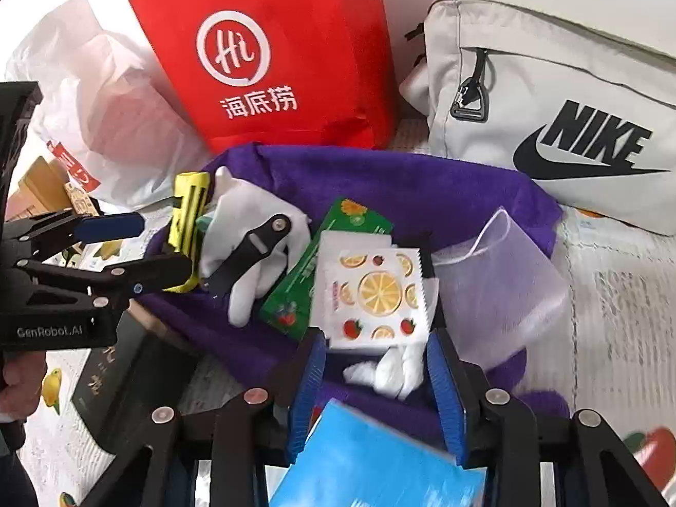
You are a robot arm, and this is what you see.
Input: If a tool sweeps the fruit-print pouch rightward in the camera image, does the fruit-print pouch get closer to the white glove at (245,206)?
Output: No
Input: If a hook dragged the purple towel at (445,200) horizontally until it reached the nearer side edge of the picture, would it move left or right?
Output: Right
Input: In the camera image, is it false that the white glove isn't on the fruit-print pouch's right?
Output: No
